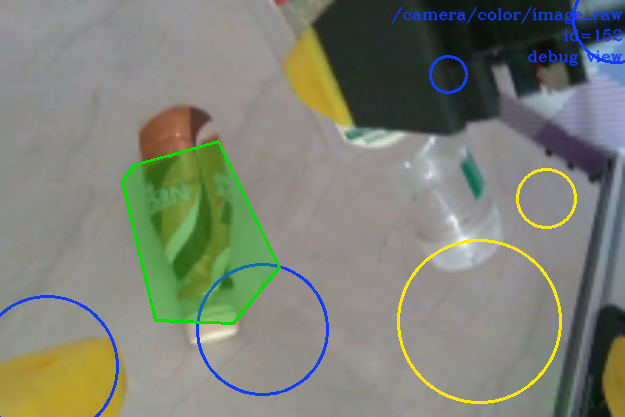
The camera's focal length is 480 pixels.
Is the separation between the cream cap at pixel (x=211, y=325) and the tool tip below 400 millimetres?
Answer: yes
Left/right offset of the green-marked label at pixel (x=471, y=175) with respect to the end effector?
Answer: right by 49 millimetres
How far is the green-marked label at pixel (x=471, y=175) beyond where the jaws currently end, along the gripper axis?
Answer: 126 millimetres
